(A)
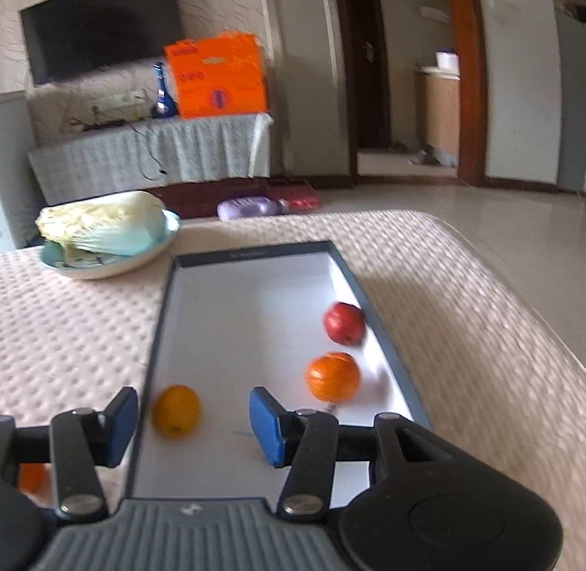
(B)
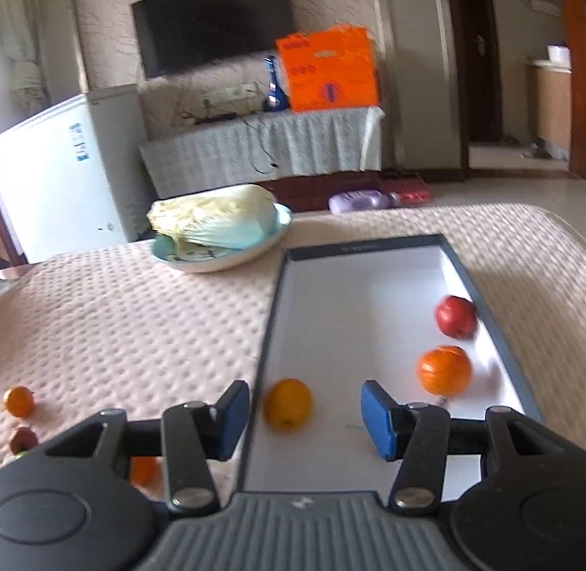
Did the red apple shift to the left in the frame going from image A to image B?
No.
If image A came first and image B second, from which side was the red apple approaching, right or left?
Left.
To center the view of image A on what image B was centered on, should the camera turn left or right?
Left.
